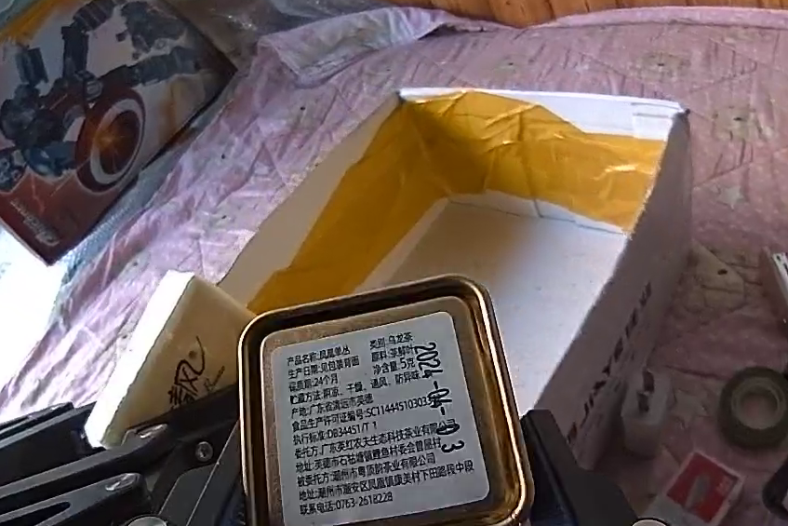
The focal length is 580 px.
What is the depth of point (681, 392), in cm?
30.5
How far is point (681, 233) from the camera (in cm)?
32.0
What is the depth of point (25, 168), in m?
0.714
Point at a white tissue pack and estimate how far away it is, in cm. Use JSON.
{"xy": [164, 354], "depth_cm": 12.8}
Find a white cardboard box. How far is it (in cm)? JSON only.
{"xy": [666, 251], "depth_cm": 29.5}
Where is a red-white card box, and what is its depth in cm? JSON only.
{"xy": [699, 484], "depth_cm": 24.9}
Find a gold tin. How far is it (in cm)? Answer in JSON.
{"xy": [387, 410], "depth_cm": 9.1}
